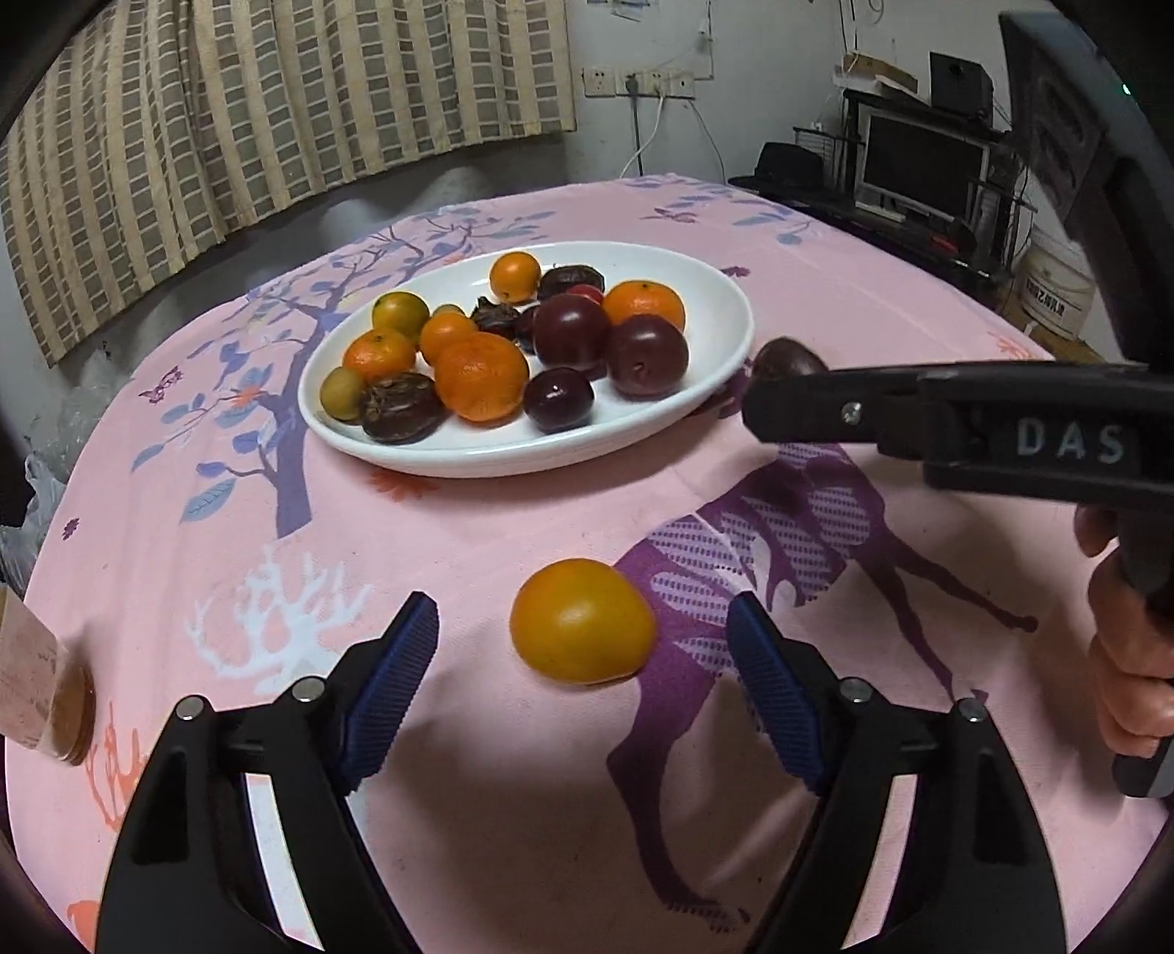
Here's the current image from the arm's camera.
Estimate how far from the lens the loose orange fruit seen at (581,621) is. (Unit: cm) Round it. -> 12 centimeters
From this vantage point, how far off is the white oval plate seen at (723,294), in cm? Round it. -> 24 centimeters
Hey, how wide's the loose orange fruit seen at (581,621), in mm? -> 40 millimeters
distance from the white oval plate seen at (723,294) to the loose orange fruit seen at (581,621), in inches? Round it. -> 8 inches
